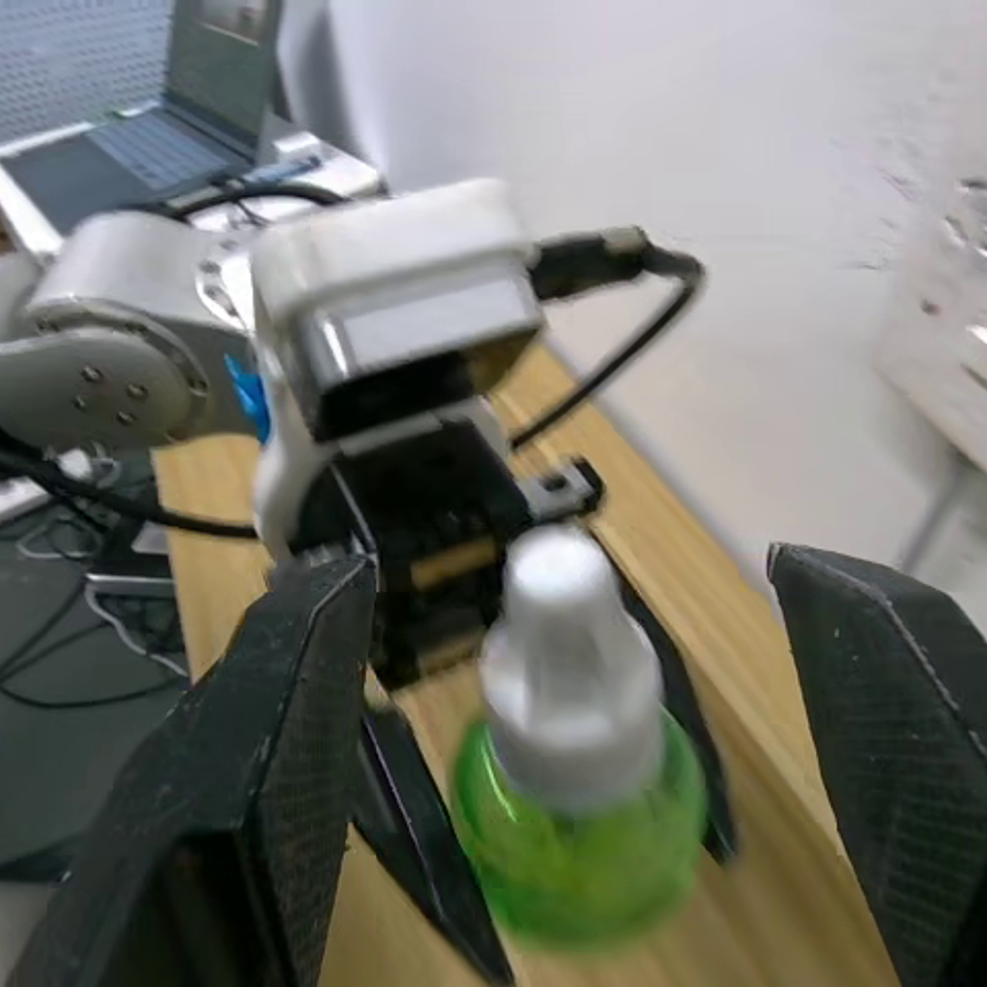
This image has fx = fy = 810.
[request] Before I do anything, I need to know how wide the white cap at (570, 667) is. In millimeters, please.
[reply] Around 25 mm, I'd say.
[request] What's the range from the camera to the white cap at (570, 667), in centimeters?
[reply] That's 10.8 cm.
